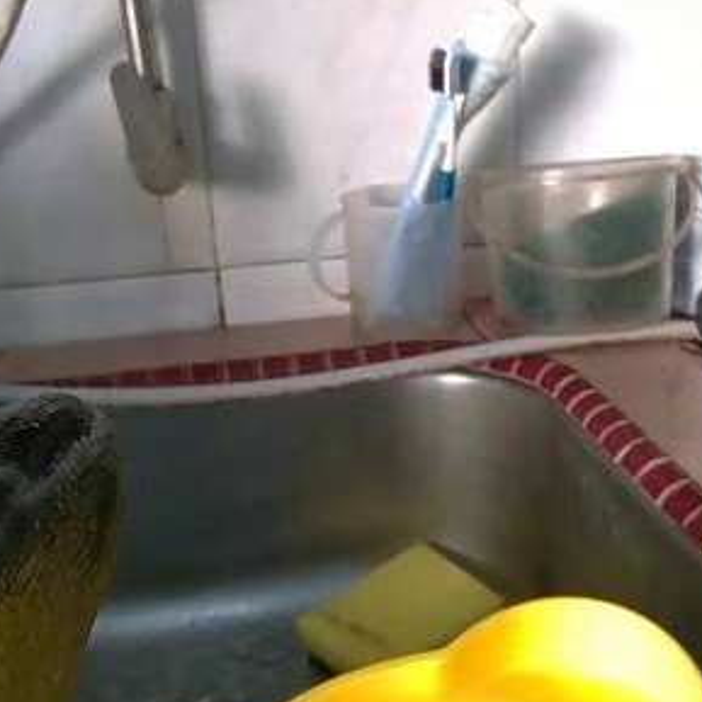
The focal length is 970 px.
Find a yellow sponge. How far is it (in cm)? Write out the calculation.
Location: (416, 598)
Edge pixels: (323, 661), (464, 571)
Size in the image = sqrt((464 - 323)^2 + (661 - 571)^2) = 167 px
True size: about 9.8 cm
Distance = focal length * true size / size in the image = 970 * 9.8 / 167 = 56.9 cm
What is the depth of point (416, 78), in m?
0.593
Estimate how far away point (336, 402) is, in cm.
54.7
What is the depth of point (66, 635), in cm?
8.4
